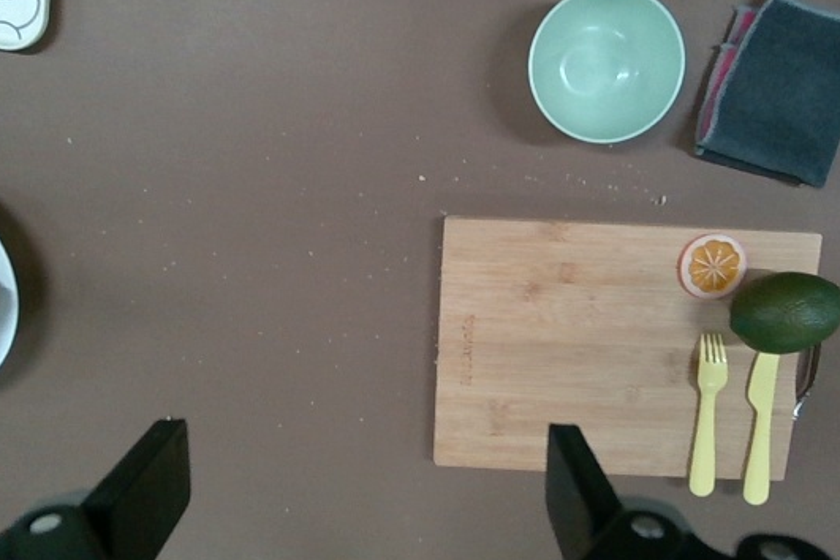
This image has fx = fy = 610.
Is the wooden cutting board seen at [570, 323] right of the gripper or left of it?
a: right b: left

a

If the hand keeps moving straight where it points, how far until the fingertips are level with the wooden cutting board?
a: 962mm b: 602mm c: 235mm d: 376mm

d

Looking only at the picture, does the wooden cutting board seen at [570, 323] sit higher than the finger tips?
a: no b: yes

b

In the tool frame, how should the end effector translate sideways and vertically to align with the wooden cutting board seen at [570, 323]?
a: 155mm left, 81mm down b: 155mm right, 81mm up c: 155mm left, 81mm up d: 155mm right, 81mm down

d

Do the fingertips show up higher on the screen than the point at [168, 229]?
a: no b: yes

a

